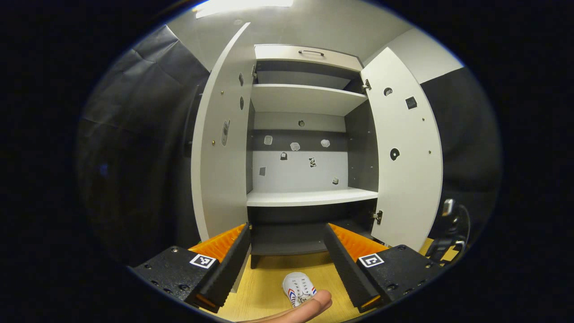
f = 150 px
In this picture, how far from the camera is point 357,179? Measure in centimeters. Answer in a sentence. -> As far as I can tell, point 357,179 is 63.2 centimetres from the camera.
camera to point 314,180 distance pls
Measure in centimeters. Tell me briefly. -> Measured from the camera, point 314,180 is 73.5 centimetres away.
Estimate the true distance between point 357,179 and point 205,191. Measure in centimeters. Answer in a sentence. -> The segment joining point 357,179 and point 205,191 has a length of 65.3 centimetres.
depth from camera for point 251,76
Measure in centimeters. Tell me briefly. -> The camera is separated from point 251,76 by 40.1 centimetres.
Point 266,142 farther than point 255,203 by? Measure in centimeters. Tell me briefly. -> Depth-wise, point 266,142 exceeds point 255,203 by 31.6 centimetres.
i need the depth for point 388,115
Measure in centimeters. Tell me briefly. -> In camera coordinates, point 388,115 has a depth of 37.7 centimetres.
Looking at this photo, what's the depth of point 205,191? Measure in centimeters. Tell me briefly. -> From the lens, point 205,191 is about 15.5 centimetres away.
